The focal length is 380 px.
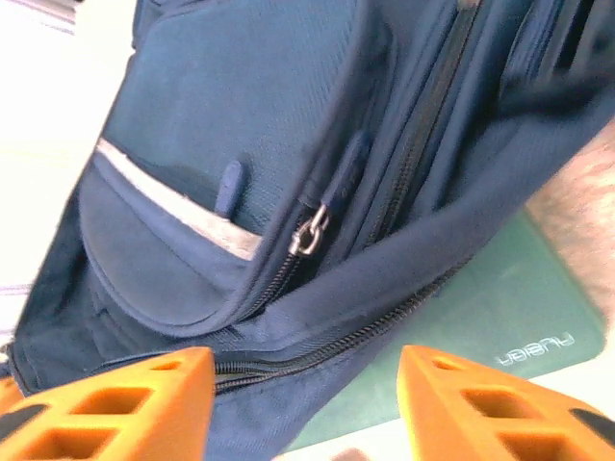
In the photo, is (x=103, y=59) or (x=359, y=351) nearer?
(x=359, y=351)

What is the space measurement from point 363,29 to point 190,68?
0.120 meters

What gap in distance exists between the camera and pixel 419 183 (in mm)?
123

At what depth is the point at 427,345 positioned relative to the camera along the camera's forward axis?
0.567 feet

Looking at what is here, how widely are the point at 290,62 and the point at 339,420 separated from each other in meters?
0.196

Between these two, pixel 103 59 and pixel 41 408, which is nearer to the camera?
pixel 41 408

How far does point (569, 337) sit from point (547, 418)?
0.092 metres

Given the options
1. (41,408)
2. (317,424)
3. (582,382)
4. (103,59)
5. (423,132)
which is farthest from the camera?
(103,59)

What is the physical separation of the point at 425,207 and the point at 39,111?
2.360 ft

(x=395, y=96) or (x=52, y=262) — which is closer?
(x=395, y=96)

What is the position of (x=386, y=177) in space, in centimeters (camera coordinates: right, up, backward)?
(2.6, 1.8, -12.6)

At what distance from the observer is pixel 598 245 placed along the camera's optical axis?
0.151m

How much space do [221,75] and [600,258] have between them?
0.185 m

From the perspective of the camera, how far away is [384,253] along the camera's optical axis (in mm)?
114

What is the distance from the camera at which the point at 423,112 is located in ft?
0.392

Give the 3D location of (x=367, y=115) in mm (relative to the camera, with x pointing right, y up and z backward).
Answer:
(21, 41, -134)

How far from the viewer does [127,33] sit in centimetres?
46.7

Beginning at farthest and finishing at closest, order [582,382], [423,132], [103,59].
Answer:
[103,59], [582,382], [423,132]

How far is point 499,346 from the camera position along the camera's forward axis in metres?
0.151

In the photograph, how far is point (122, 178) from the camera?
23.2 cm

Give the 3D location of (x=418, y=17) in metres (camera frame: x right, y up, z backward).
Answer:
(0.036, 0.070, -0.124)

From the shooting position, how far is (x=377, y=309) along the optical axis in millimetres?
116

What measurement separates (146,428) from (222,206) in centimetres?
10.3
